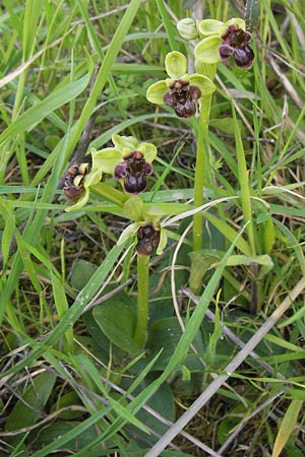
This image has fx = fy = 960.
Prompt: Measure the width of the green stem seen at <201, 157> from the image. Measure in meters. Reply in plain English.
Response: The span of the green stem seen at <201, 157> from edge to edge is 0.004 m.

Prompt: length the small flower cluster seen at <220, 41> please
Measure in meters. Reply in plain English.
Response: Taking its longest dimension, the small flower cluster seen at <220, 41> measures about 0.026 m.

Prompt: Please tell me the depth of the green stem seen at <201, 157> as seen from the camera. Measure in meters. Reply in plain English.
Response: Along the camera's viewing axis, the green stem seen at <201, 157> is 0.340 m out.

